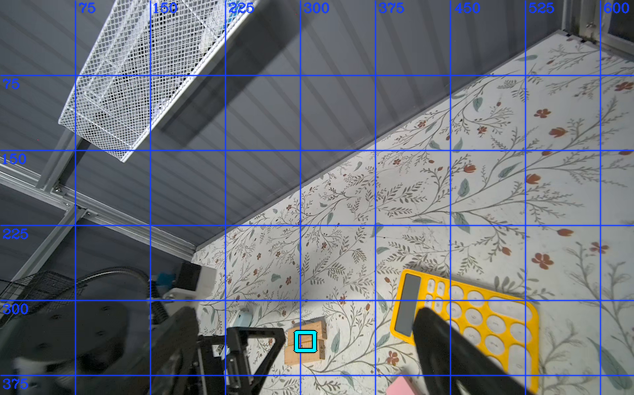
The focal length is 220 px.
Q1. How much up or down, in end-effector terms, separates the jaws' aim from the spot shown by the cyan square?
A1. 29.1 centimetres down

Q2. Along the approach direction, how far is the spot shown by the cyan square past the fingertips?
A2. 16.6 centimetres

